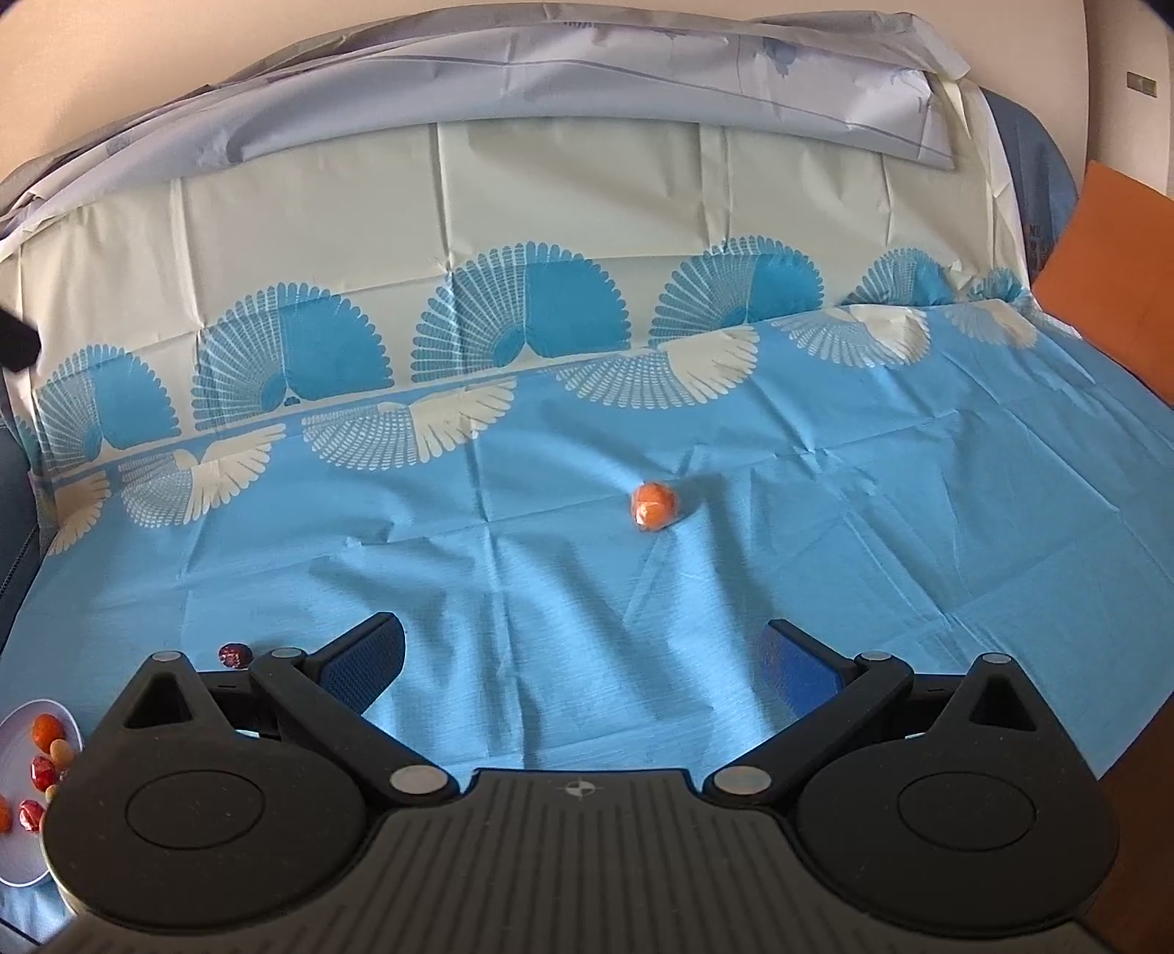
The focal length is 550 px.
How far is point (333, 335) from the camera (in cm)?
59.4
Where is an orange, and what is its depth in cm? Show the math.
Location: (654, 505)
Endpoints: (630, 506), (678, 506)
Size in pixels = 678 - 630 = 48 px
True size ~ 3.9 cm
Depth = focal length * true size / size in pixels = 550 * 3.9 / 48 = 44.7 cm
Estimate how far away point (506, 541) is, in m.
0.458
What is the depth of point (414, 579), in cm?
43.4
